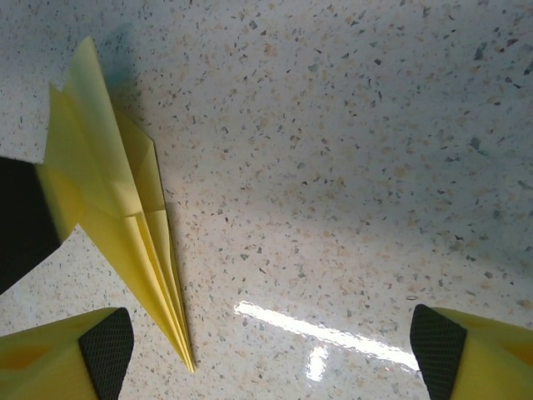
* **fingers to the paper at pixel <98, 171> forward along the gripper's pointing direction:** 12 cm
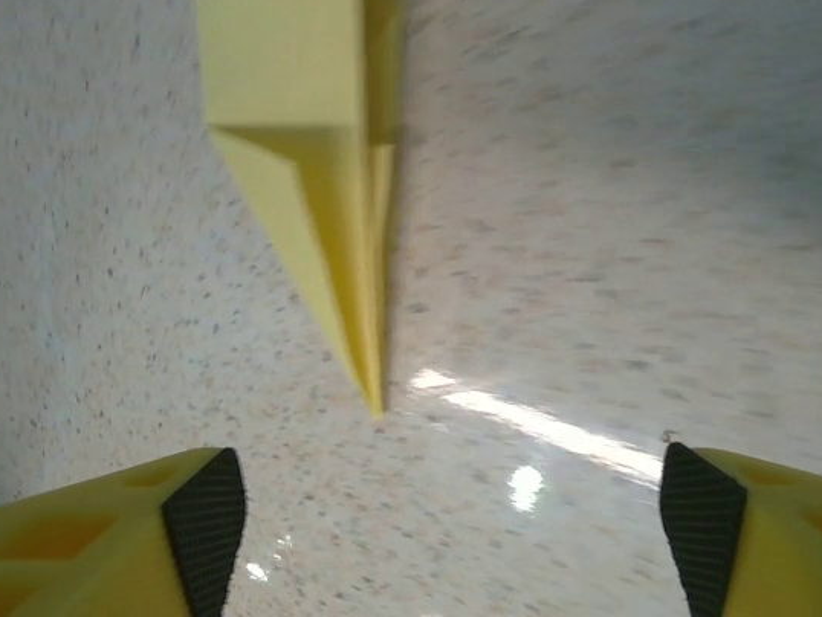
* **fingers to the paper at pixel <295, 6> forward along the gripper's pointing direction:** 15 cm
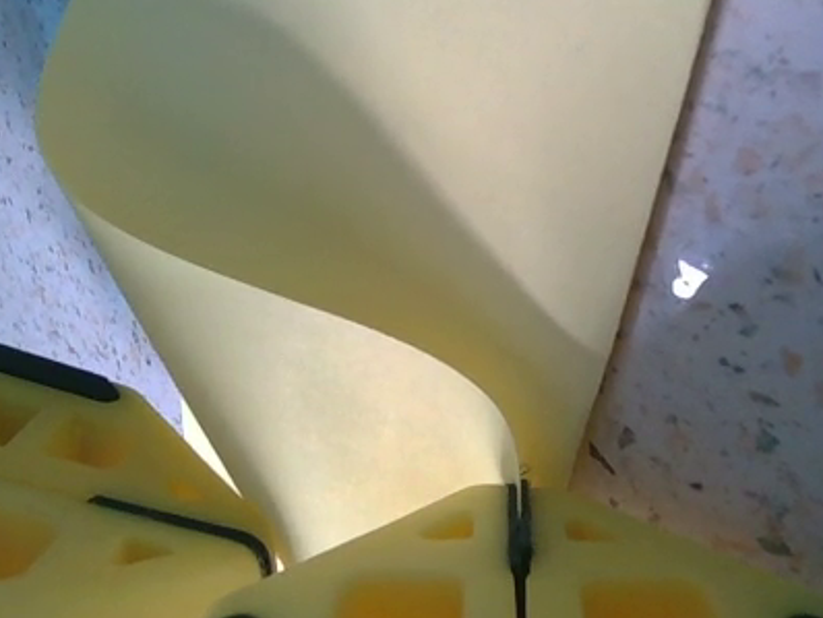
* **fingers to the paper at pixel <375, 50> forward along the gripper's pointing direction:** 2 cm
